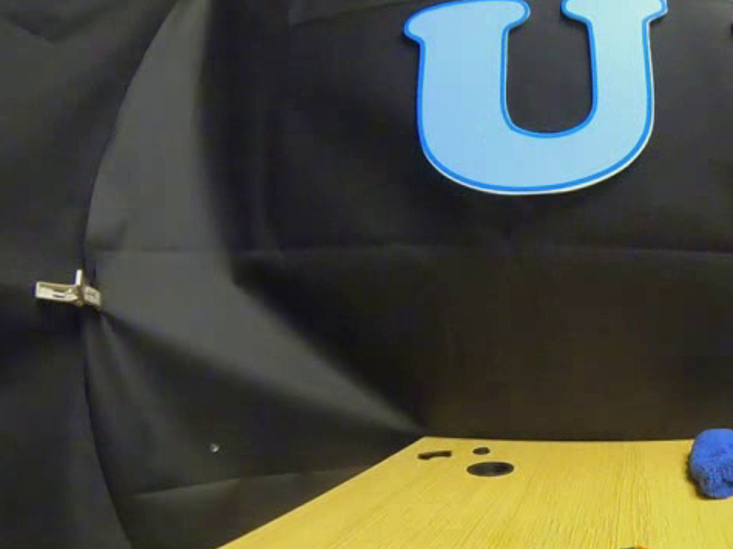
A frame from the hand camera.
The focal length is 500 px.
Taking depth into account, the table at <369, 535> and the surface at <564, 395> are 35.6 centimeters apart.
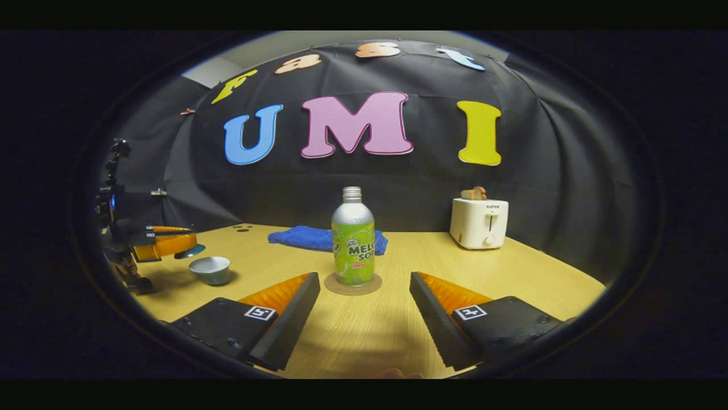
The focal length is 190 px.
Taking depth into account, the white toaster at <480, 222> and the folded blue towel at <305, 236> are 49.2 centimeters apart.
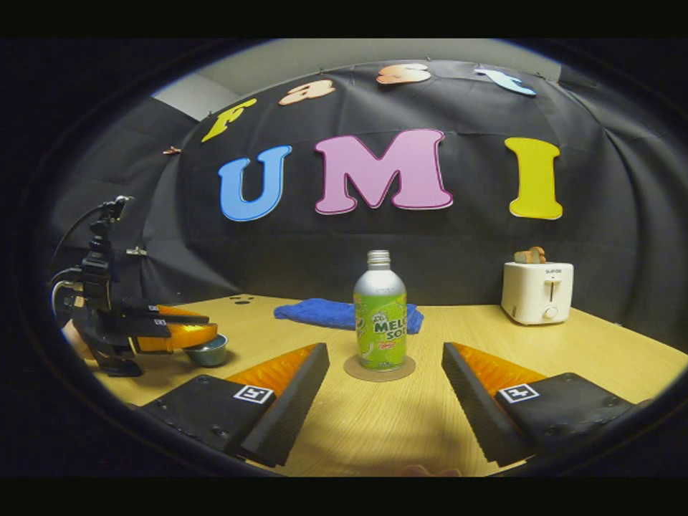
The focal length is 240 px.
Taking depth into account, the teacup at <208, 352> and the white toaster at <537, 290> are 57.2 centimeters apart.
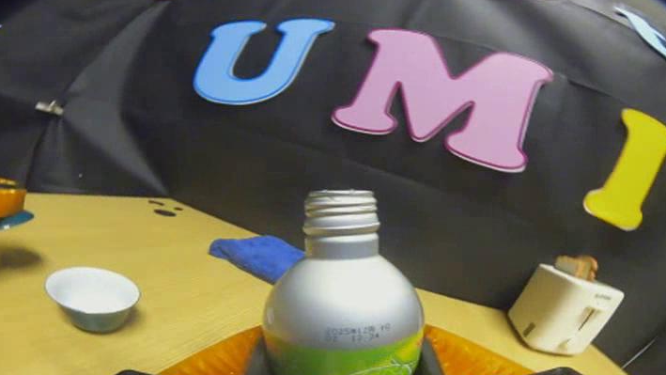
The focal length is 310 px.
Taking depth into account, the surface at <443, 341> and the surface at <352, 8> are 69.6 centimeters apart.
